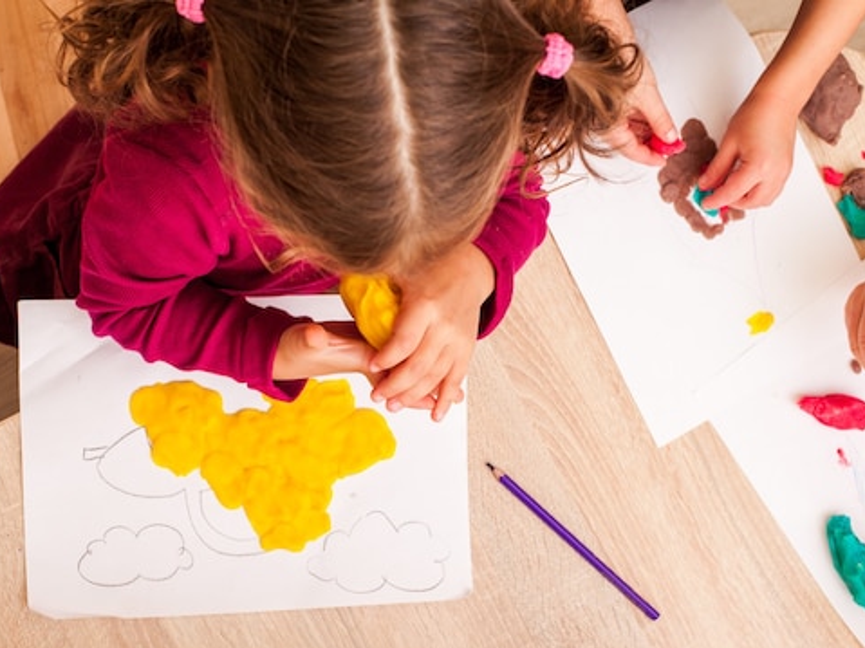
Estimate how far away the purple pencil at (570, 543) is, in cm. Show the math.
Edge pixels: (485, 463), (658, 619)
Actual size parallel to the image plane ≈ 17.0 cm
Size in the image = √((658 − 485)² + (619 − 463)²) = 233 px
Focal length ≈ 950 px
Depth = focal length × actual size / size in the image = 950 × 17.0 / 233 = 69.3 cm
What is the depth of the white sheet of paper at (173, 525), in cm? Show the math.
Edge pixels: (22, 460), (467, 460)
Actual size parallel to the image plane ≈ 31.9 cm
Size in the image = 467 − 22 = 445 px
Depth = focal length × actual size / size in the image = 950 × 31.9 / 445 = 68.1 cm
